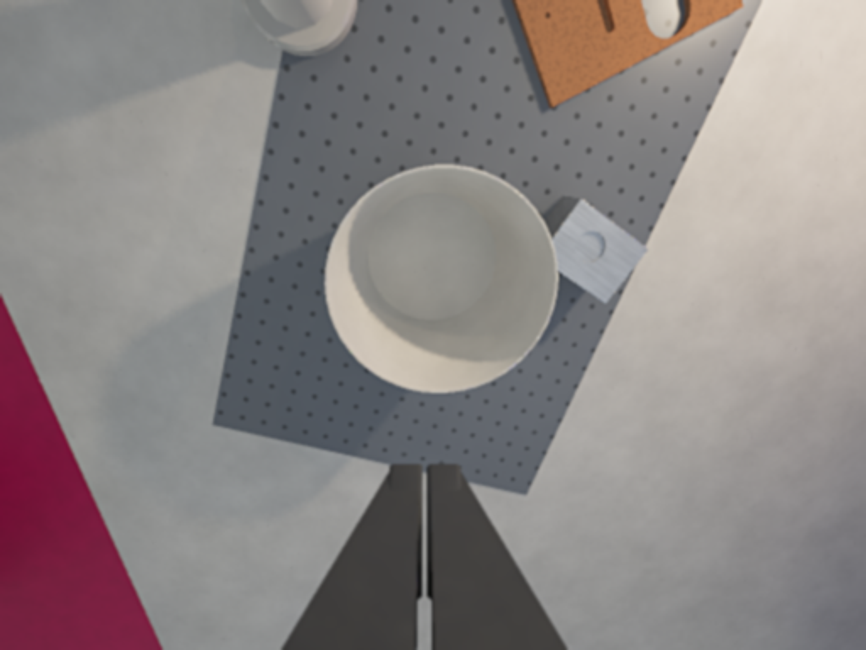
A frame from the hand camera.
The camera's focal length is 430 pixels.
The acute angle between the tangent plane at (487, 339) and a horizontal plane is 79°.
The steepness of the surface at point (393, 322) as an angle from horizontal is 75°.
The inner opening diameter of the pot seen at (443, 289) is 17.0 centimetres.
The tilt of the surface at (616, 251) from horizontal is 0°.
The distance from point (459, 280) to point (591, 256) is 12.6 centimetres.
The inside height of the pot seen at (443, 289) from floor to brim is 11.3 centimetres.
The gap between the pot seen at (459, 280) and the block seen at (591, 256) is 1.7 centimetres.
